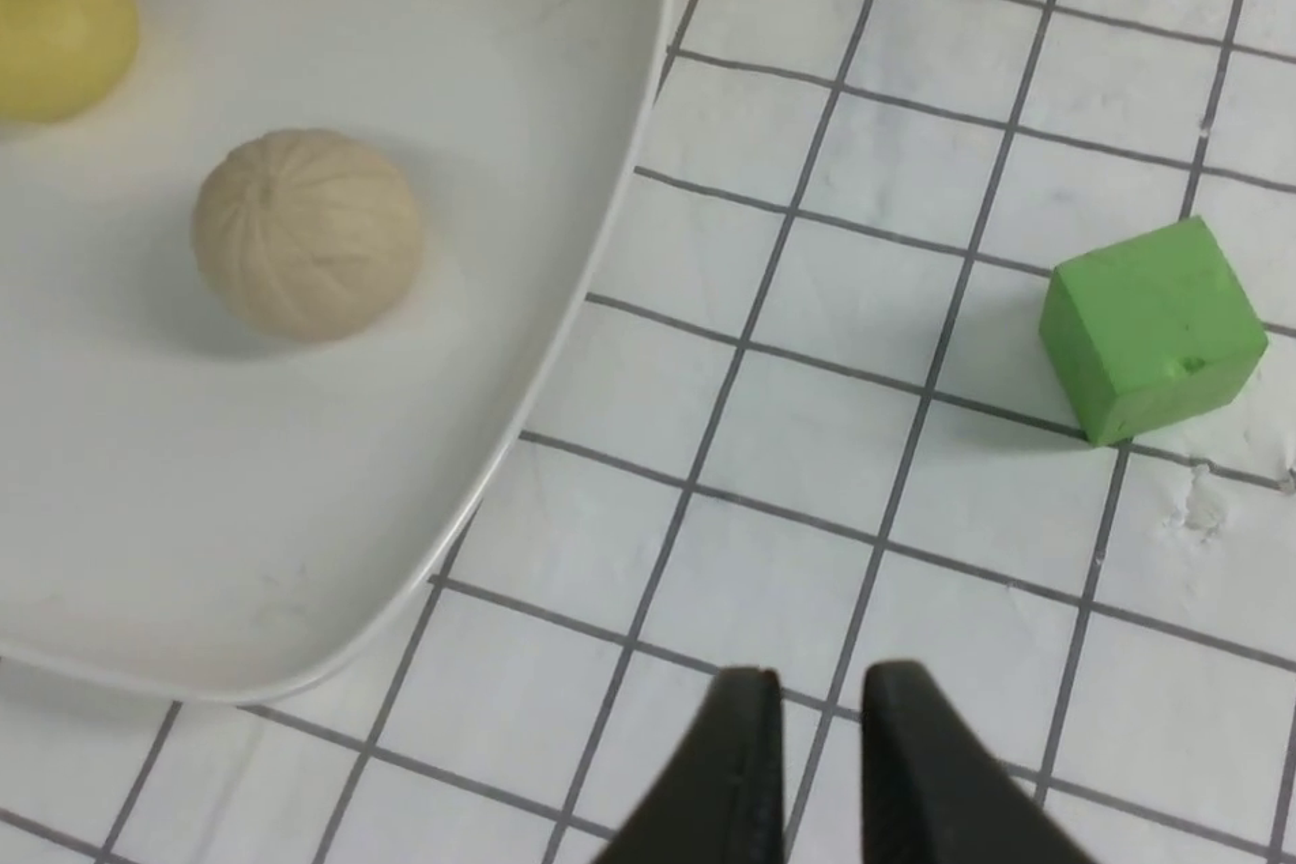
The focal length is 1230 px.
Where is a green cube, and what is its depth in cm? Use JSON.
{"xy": [1153, 328], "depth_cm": 26.5}
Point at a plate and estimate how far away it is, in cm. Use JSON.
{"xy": [140, 500], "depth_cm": 29.5}
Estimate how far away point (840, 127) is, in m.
0.33
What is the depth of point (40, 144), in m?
0.34
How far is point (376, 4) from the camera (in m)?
0.35
